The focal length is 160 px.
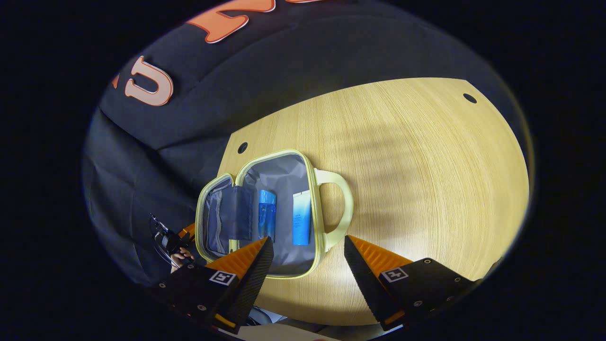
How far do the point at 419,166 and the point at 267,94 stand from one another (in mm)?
482

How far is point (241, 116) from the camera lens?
51.6cm

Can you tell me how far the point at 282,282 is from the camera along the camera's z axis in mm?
292

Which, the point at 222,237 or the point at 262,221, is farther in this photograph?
the point at 222,237

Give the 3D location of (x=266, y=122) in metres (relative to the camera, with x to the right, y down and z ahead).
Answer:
(-0.142, -0.227, 0.546)

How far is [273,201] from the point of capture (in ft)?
1.166

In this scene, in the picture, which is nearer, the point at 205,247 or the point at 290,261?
the point at 290,261

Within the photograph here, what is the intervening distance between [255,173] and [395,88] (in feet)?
1.723

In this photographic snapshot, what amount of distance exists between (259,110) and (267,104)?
0.155ft

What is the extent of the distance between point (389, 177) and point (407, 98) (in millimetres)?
287

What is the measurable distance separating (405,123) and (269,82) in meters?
0.398

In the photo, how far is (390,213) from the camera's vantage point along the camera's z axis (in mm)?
259

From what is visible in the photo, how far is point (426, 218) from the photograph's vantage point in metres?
0.216

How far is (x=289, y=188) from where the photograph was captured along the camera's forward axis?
0.365 m

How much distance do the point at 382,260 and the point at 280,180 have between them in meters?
0.331

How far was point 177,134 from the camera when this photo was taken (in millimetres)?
504

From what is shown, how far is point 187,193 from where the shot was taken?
0.687 metres

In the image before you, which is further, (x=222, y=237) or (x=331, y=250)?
(x=222, y=237)

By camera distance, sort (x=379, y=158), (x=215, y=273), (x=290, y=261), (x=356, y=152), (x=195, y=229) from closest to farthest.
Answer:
(x=215, y=273) → (x=290, y=261) → (x=379, y=158) → (x=356, y=152) → (x=195, y=229)

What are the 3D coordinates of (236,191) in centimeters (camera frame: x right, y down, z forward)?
(-17.1, 4.8, 36.2)

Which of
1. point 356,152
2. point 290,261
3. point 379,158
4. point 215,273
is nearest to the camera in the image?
point 215,273

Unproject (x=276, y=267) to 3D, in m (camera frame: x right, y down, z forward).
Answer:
(-0.061, 0.233, 0.279)

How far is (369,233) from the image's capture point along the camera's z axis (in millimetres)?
264
